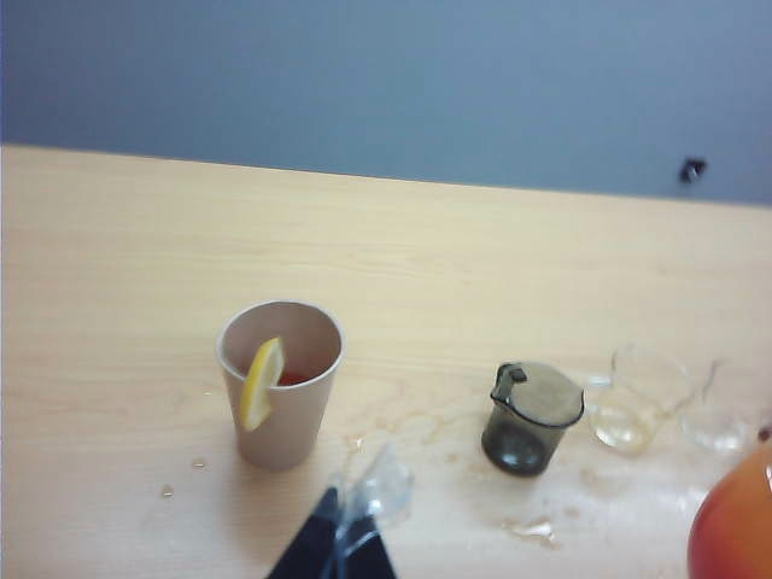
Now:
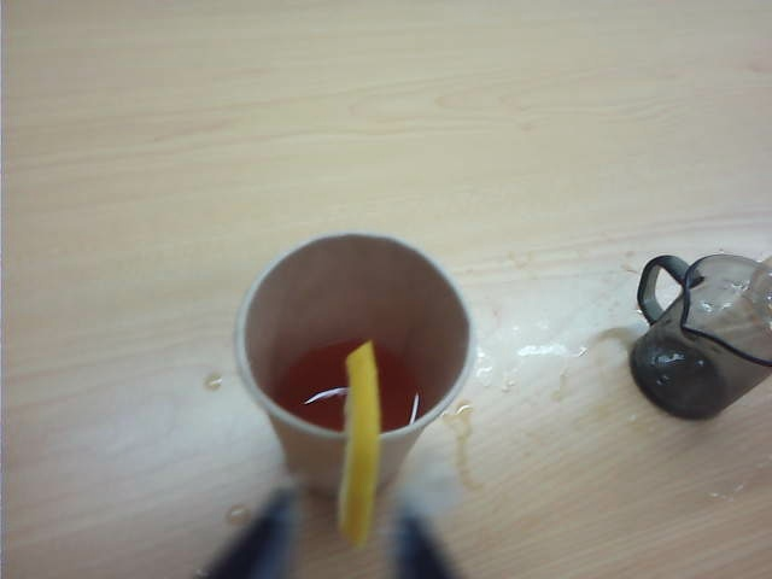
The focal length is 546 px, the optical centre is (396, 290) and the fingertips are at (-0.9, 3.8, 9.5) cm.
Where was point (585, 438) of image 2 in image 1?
[435, 469]
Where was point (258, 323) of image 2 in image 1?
[234, 339]
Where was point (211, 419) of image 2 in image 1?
[200, 411]
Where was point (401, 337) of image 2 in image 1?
[315, 363]
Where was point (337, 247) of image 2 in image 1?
[287, 308]
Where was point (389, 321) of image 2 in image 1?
[310, 354]
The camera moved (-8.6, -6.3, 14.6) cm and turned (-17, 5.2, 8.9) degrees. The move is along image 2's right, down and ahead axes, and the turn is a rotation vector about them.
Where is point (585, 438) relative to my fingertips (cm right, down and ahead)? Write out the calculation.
In image 1: (435, 469)
Lens distortion: small
Corrected for the turn = (435, 469) rotated by (17, -5.2, -8.9) degrees = (398, 297)
Shift in x = 398 - 585 = -187 px
Pixels from centre = 398 - 396 = 2 px
Depth = (focal length * move right - pixels from centre * move ahead) / shift = (546 * (-8.6) - 2 * 14.6) / (-187) = (-4695.6 - 29.2) / (-187) = -4724.8 / (-187) = 25.3 cm
Right of the camera = (x - centre x) * depth / focal length = (585 - 396) * 25.3 / 546 = 8.8 cm
Down from the camera = (y - centre y) * depth / focal length = (438 - 290) * 25.3 / 546 = 6.9 cm
From the fingertips = (right, down, depth) - fingertips = (8.8, 6.9, 25.3) - (-0.9, 3.8, 9.5) = (9.7, 3.1, 15.8) cm
Is that point where the fingertips would close? no
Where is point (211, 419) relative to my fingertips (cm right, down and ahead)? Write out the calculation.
In image 1: (200, 411)
Lens distortion: small
Corrected for the turn = (200, 411) rotated by (17, -5.2, -8.9) degrees = (158, 282)
Shift in y = 282 - 419 = -137 px
Pixels from centre = 282 - 290 = -8 px
Depth = (focal length * move down - pixels from centre * move ahead) / shift = (546 * (-6.3) - (-8) * 14.6) / (-137) = (-3439.8 - (-116.8)) / (-137) = -3323 / (-137) = 24.3 cm
Right of the camera = (x - centre x) * depth / focal length = (211 - 396) * 24.3 / 546 = -8.2 cm
Down from the camera = (y - centre y) * depth / focal length = (419 - 290) * 24.3 / 546 = 5.7 cm
From the fingertips = (right, down, depth) - fingertips = (-8.2, 5.7, 24.3) - (-0.9, 3.8, 9.5) = (-7.3, 1.9, 14.8) cm
Is that point where the fingertips would close? no
